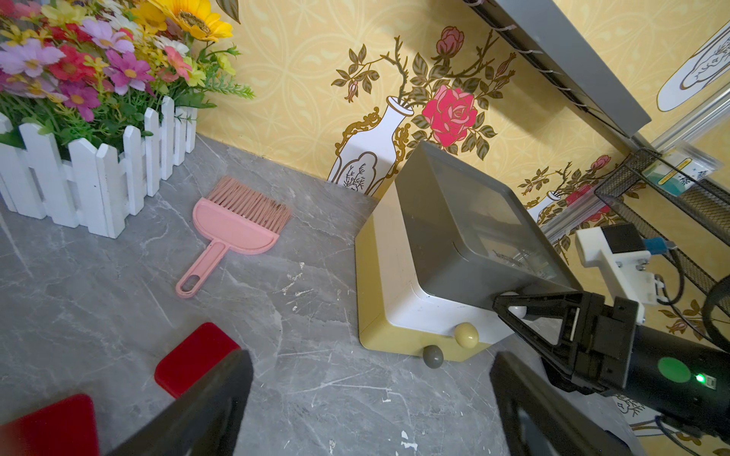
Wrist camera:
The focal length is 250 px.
Determine if the yellowish knob at <465, 333> sits right or left of the pink brush at <239, 219> in the picture. -> right
If the pink brush at <239, 219> were slid to the yellowish knob at <465, 333>, which way would it move in the image, down or up? -> down
